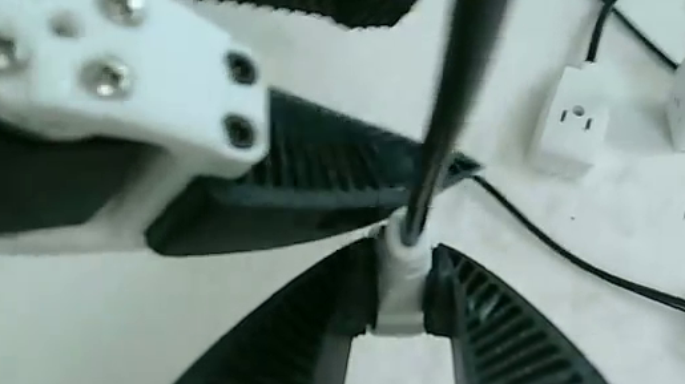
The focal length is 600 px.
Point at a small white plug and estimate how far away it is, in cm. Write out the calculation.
Pixel: (402, 303)
Endpoints: (379, 270), (427, 273)
Size in the image = √((427 - 379)² + (273 - 270)²) = 48 px
Real size ≈ 1.0 cm
Distance from the camera = focal length × real size / size in the image = 600 × 1.0 / 48 = 12.5 cm
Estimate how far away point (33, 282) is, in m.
0.241
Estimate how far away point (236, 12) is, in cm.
30.7
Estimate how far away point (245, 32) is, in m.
0.303
